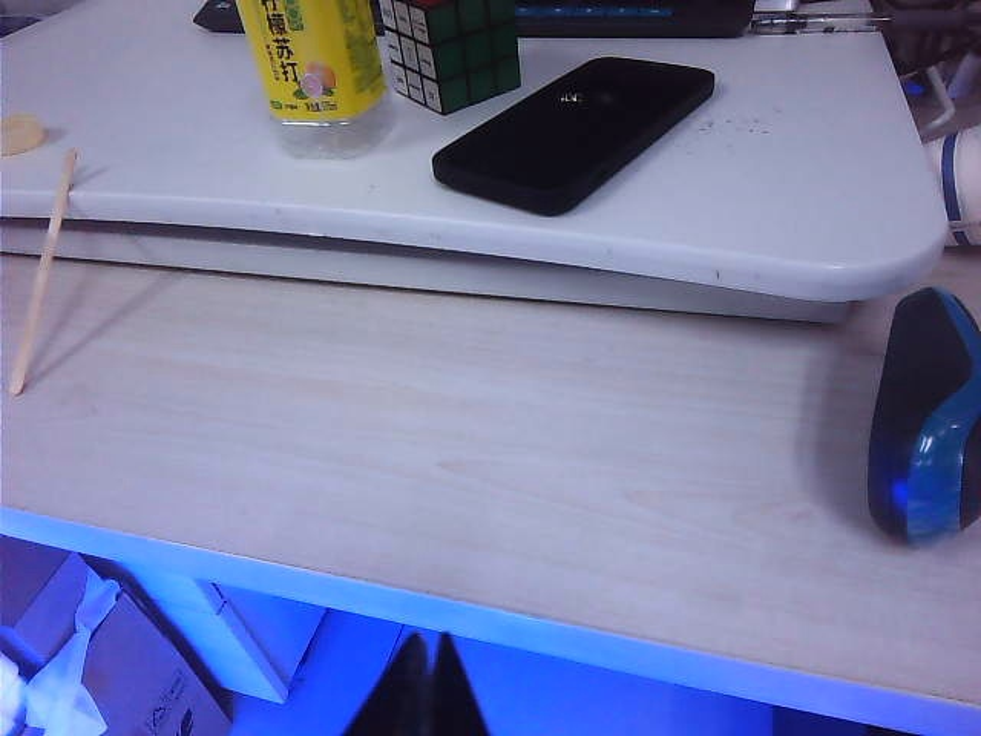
Right now, the black phone is 12.1 inches from the gripper tips.
